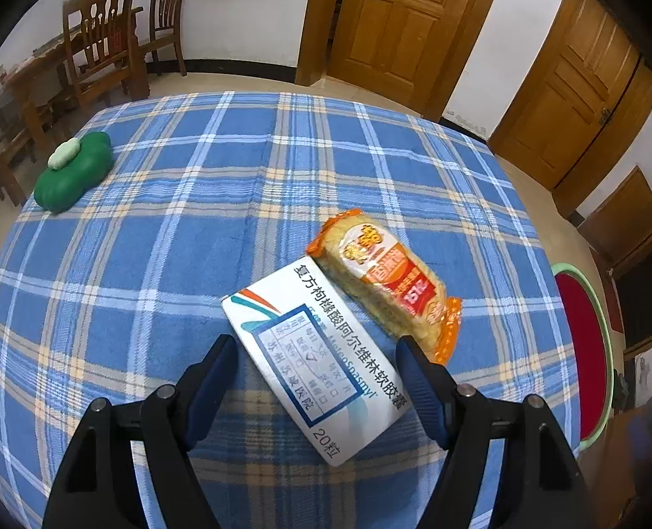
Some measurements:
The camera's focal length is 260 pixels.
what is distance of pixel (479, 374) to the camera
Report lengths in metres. 0.129 m
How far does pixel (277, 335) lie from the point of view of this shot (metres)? 0.108 m
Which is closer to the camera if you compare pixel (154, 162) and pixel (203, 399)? pixel (203, 399)
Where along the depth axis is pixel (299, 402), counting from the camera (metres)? 0.097 m
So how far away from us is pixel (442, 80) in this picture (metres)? 1.166 m
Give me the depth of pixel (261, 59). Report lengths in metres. 1.360 m
